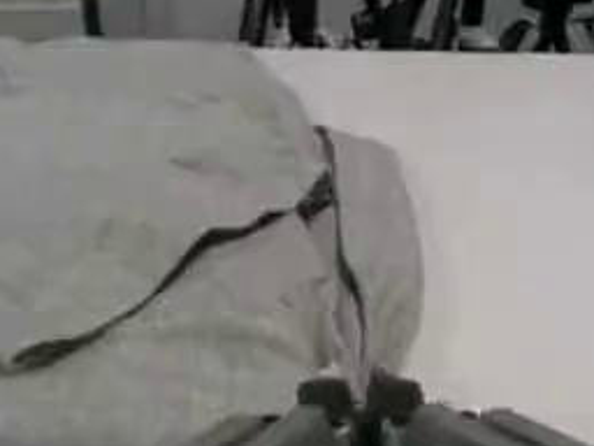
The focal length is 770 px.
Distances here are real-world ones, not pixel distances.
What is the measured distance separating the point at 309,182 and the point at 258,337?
119mm

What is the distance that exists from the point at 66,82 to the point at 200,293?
10.51 inches

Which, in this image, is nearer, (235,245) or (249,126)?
(235,245)

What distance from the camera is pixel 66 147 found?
0.401 m

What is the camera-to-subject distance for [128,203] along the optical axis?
1.115 ft

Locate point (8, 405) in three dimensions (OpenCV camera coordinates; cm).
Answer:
(-8.3, 5.2, 22.5)

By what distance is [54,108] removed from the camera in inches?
17.92

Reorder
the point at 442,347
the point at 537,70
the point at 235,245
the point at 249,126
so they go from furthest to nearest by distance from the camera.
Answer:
1. the point at 537,70
2. the point at 249,126
3. the point at 235,245
4. the point at 442,347

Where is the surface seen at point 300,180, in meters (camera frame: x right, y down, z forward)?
(0.002, -0.020, 0.358)

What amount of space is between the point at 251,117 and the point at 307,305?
0.185 m

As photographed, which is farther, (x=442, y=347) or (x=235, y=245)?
(x=235, y=245)

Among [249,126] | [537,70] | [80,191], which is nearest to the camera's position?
[80,191]

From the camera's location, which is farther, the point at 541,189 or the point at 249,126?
the point at 249,126

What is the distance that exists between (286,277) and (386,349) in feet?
0.170

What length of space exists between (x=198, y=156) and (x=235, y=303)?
5.27 inches

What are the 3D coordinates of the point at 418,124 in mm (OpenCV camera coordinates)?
(71, -57, 443)

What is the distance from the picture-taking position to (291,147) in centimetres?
39.4

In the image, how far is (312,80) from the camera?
20.12 inches

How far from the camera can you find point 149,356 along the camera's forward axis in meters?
0.244

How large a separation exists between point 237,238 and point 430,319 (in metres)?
0.089

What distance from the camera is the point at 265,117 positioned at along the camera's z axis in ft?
1.419

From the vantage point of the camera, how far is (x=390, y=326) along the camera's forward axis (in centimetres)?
26.4

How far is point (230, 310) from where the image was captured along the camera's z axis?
26.6 cm
